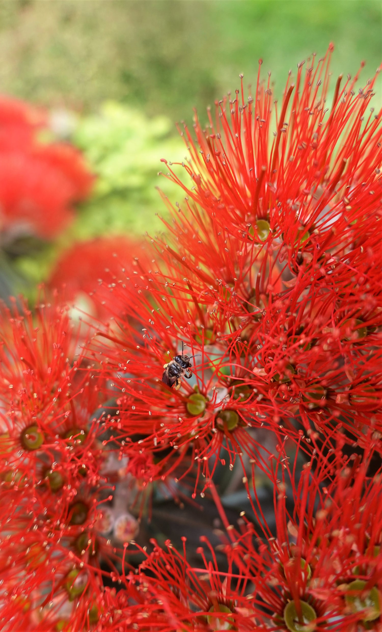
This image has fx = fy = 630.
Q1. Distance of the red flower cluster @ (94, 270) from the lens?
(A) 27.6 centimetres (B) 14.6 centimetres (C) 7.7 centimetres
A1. A

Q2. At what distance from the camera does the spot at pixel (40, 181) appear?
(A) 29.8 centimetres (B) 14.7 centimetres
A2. A

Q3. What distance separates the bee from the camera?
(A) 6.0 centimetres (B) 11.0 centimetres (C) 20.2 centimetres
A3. B

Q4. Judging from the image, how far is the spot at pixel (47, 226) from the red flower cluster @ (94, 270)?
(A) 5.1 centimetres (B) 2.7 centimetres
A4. A

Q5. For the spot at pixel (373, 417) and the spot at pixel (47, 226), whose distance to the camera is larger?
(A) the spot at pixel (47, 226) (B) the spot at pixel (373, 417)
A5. A

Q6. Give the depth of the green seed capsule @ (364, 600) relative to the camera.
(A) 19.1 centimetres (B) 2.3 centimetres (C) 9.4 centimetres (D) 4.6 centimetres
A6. C

